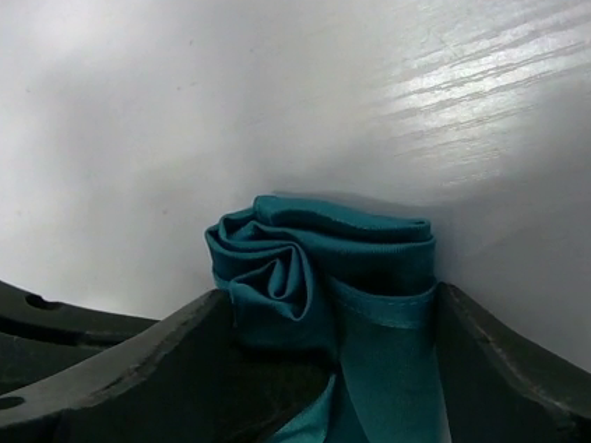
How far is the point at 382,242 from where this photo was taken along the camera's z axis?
0.474ft

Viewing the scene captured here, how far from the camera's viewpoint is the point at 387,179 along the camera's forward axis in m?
0.146

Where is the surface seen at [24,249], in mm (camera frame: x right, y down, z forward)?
(-133, 14, 286)

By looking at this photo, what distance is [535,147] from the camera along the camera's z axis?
12.0 cm

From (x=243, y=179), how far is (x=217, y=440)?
0.256 ft

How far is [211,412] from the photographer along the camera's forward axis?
0.414 ft

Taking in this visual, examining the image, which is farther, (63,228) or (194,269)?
(63,228)

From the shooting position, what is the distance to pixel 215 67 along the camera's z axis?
172 millimetres

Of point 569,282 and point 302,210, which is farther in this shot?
point 302,210

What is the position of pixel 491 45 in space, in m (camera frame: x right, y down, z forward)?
(0.044, -0.039, 0.120)

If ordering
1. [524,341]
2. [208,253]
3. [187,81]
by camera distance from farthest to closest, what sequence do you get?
[208,253], [187,81], [524,341]

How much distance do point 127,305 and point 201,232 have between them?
68 mm

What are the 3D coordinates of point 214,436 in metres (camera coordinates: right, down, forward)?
(-0.020, 0.053, 0.137)

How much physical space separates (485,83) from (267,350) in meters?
0.093

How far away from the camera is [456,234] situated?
0.139m

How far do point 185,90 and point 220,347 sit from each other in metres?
0.089

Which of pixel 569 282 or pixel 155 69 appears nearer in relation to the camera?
pixel 569 282

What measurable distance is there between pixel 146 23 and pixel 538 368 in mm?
158

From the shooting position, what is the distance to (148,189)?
0.690 feet

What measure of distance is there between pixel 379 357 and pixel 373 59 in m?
0.080

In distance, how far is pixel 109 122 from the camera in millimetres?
212

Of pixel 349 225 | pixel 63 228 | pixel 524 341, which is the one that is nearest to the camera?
pixel 524 341

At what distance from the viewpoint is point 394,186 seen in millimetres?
145
